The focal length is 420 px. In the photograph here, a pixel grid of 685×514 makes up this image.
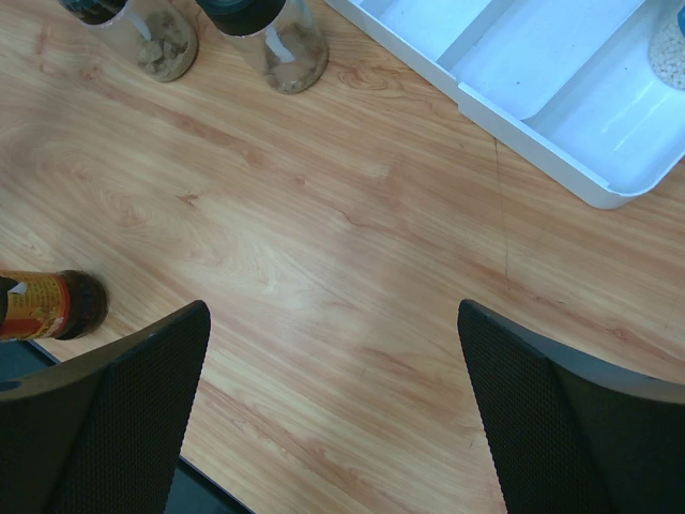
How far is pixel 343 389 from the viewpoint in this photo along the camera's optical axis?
0.326 m

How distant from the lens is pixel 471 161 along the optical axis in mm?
317

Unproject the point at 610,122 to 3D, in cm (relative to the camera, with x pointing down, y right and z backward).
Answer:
(-9.4, 19.3, -28.9)

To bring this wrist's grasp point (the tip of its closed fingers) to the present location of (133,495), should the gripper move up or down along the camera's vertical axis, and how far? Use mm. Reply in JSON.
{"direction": "down", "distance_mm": 34}

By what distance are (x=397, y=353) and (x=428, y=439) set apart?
0.065 metres

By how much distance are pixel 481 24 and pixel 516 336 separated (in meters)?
0.284

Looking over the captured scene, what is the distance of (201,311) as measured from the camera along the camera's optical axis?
0.140m

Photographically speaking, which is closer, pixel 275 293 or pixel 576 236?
pixel 576 236

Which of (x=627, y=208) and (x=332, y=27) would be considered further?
(x=332, y=27)

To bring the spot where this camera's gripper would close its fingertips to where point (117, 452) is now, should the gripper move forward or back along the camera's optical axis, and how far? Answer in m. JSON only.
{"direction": "back", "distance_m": 0.062}

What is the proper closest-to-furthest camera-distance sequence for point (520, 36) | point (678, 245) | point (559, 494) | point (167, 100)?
point (559, 494), point (678, 245), point (520, 36), point (167, 100)

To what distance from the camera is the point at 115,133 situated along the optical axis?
16.51 inches

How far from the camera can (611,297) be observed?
28.0 centimetres

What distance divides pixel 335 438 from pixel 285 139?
252mm

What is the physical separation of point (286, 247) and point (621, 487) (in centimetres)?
30.2

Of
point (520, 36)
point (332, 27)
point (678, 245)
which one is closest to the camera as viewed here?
point (678, 245)

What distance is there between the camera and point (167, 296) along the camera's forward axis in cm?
38.1

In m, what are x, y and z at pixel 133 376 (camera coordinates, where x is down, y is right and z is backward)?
(0.028, -0.046, -0.093)

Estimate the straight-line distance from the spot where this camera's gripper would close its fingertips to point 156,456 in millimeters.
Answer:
70

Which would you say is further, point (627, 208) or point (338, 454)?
point (338, 454)

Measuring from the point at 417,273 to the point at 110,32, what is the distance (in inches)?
12.35

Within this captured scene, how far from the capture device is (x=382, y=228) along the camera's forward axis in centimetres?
33.1

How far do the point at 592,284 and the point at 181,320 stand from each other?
275mm

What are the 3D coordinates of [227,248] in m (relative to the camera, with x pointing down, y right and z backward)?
(-0.005, -0.098, -0.368)

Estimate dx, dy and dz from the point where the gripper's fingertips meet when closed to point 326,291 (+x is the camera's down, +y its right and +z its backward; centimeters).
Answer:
(0.9, -0.8, -18.9)

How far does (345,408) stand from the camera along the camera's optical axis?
0.324 metres

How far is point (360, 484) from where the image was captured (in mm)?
314
